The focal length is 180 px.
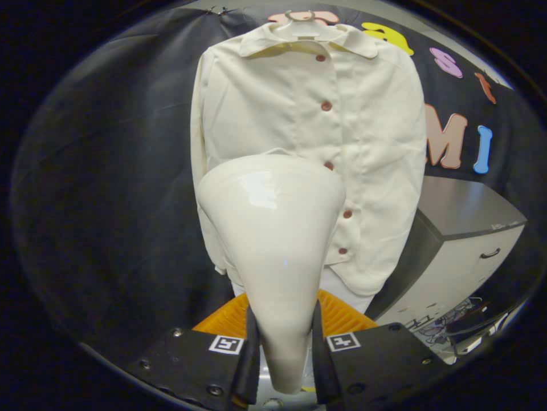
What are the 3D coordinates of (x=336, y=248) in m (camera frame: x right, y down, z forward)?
(0.108, 0.085, 0.297)

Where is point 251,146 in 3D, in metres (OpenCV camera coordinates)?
(-0.032, -0.096, 0.248)

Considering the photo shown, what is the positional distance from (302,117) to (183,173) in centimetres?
36.0

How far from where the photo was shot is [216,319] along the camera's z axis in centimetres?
8.6

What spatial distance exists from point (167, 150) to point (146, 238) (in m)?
0.26

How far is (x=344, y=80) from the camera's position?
7.18 inches

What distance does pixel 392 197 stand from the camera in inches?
9.54

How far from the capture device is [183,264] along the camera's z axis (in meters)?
0.47

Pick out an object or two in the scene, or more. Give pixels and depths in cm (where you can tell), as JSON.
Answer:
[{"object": "cream button-up shirt", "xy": [374, 131], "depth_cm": 20.5}, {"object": "glossy cream garment steamer", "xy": [271, 228]}, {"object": "white hanger", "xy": [305, 25]}, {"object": "black cloth wall", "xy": [118, 188]}]

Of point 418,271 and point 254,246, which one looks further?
point 418,271

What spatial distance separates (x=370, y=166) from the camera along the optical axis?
22.8cm

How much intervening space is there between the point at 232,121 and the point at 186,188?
11.64 inches

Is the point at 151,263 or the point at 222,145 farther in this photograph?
the point at 151,263

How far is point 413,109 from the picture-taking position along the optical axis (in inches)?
6.99

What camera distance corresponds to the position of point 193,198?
1.569ft

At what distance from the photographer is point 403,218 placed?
252 mm

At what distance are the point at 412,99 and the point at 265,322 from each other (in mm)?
357
